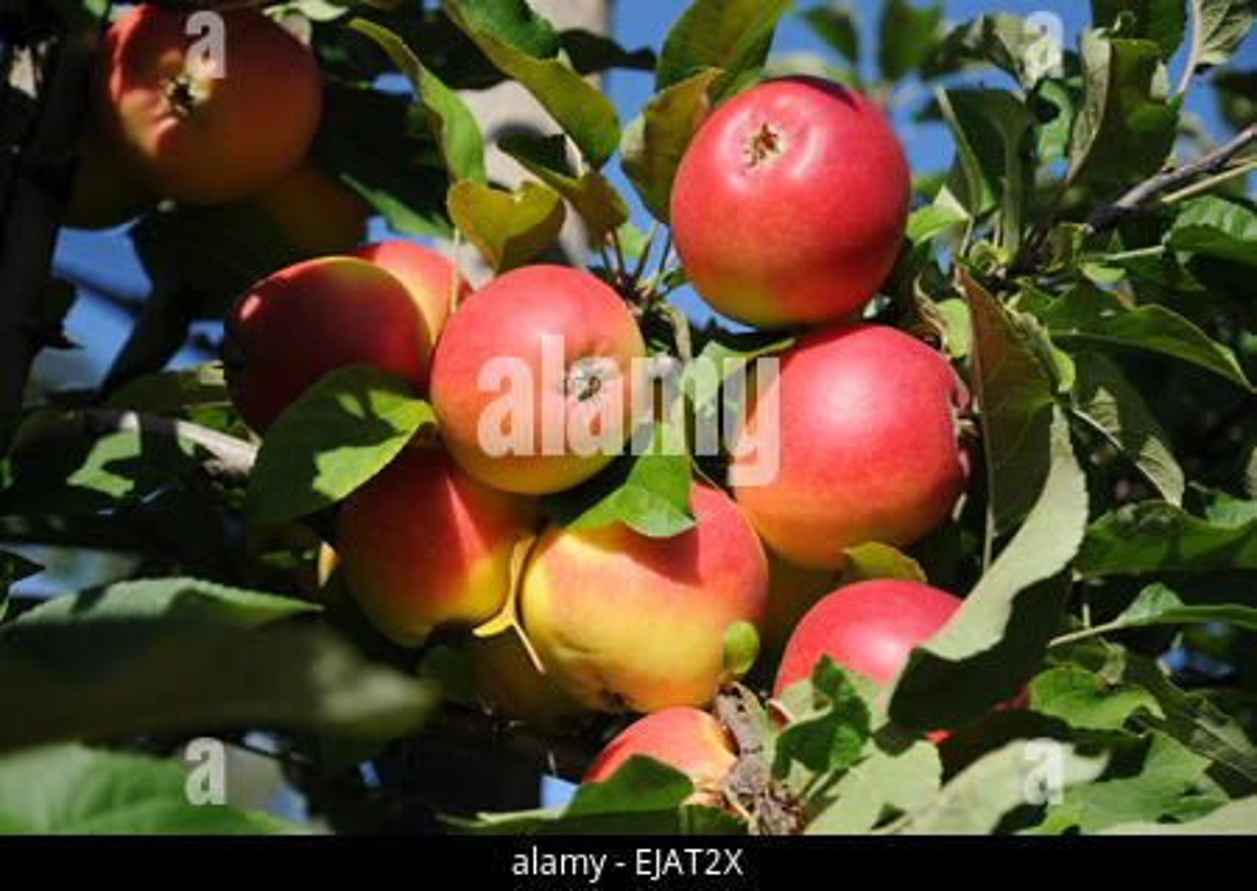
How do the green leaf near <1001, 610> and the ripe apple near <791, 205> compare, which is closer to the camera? The green leaf.
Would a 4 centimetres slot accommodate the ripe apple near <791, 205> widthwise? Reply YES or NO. NO.
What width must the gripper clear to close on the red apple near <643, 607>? 7.1 centimetres.
